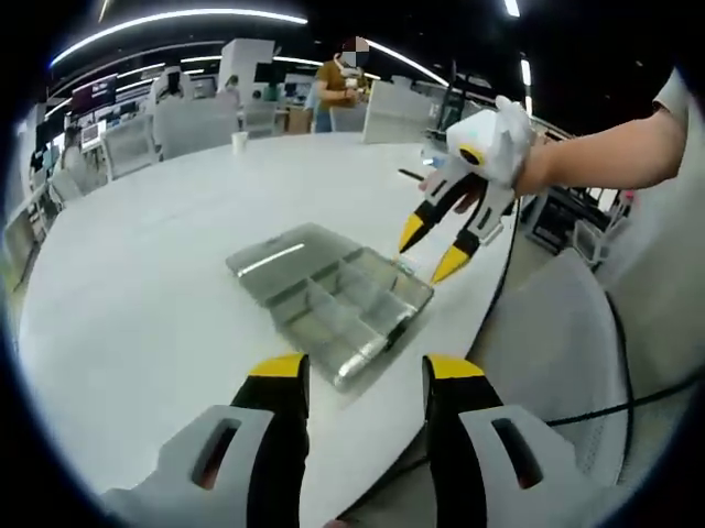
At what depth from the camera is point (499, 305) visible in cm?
32.6

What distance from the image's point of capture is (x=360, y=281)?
278 millimetres

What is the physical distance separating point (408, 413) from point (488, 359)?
0.133 m

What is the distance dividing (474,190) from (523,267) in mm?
2301

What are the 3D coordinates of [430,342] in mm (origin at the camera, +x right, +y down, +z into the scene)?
(84, 109, 269)

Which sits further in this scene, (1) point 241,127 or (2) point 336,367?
(1) point 241,127

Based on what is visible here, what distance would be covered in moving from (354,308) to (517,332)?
0.716 feet

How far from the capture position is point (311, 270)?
1.021ft

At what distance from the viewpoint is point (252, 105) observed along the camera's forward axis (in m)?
2.101

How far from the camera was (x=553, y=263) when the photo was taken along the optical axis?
26.1 centimetres

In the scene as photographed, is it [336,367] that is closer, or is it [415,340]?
[336,367]

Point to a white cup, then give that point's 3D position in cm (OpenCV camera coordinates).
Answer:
(239, 140), at (-48.5, -45.2, 74.4)

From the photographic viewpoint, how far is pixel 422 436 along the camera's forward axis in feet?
0.608

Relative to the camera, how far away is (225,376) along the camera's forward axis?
187 millimetres

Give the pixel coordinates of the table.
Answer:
[142,286]

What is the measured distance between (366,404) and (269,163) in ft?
2.447

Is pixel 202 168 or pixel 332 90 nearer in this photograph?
pixel 202 168

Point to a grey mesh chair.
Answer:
[551, 341]

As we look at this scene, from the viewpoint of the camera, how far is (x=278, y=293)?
0.259 meters

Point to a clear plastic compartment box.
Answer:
(331,297)

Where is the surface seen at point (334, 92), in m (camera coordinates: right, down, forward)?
(-0.188, -1.064, 1.255)
